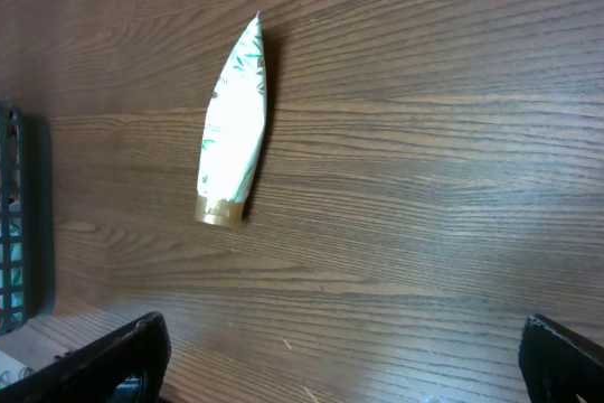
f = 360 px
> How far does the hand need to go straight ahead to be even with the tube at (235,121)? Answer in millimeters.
286 millimeters
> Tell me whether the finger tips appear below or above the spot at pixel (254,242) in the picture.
below
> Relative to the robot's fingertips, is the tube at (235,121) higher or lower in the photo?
higher
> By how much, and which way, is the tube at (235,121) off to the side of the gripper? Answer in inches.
4.2 inches left
